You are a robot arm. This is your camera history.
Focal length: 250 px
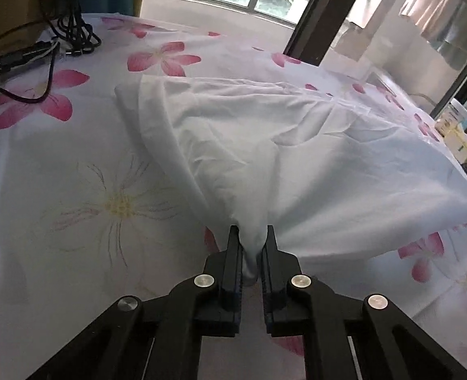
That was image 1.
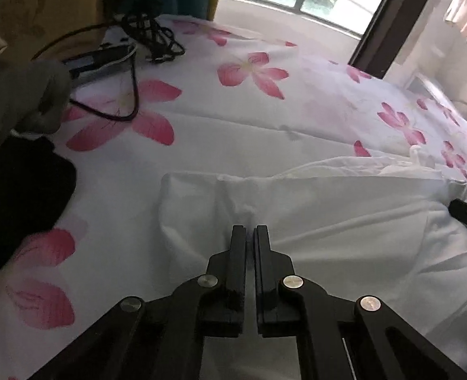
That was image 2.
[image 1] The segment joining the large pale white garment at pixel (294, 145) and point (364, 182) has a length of 64 mm.
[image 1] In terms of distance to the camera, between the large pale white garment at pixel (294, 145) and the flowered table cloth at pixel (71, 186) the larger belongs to the large pale white garment.
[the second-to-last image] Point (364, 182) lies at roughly 178 mm from the camera.
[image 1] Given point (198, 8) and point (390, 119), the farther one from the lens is point (198, 8).
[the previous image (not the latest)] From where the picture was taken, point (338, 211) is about 153 mm away.
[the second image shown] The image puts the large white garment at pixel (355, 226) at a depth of 156 mm.
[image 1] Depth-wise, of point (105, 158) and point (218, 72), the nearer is point (105, 158).
